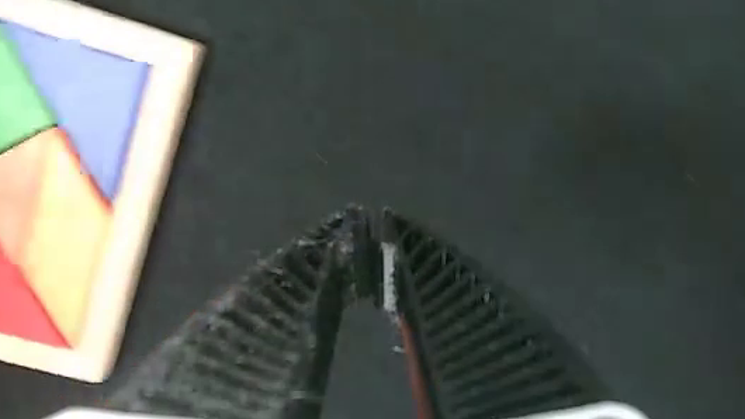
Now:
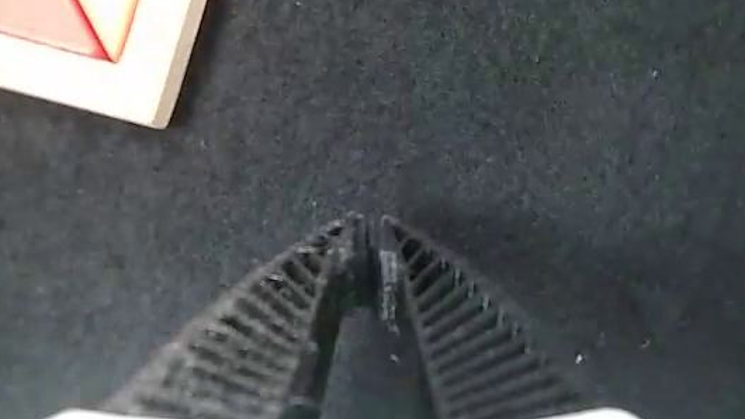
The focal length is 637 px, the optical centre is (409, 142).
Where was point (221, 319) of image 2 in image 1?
on the gripper
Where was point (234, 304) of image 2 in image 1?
on the gripper
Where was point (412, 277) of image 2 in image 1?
on the gripper
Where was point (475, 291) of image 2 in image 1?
on the gripper
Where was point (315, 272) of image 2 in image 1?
on the gripper
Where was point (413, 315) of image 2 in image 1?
on the gripper
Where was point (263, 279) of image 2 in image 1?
on the gripper
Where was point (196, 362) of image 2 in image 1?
on the gripper
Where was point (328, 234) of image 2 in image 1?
on the gripper
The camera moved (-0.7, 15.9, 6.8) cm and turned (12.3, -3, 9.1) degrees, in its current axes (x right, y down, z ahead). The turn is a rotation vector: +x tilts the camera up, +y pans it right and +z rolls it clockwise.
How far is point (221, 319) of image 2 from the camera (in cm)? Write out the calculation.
Same point in image 1: it moves with the camera, so can't triangulate
Estimated depth ≈ 9.9 cm
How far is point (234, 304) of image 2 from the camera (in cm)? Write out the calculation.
Same point in image 1: it moves with the camera, so can't triangulate
Estimated depth ≈ 10.2 cm
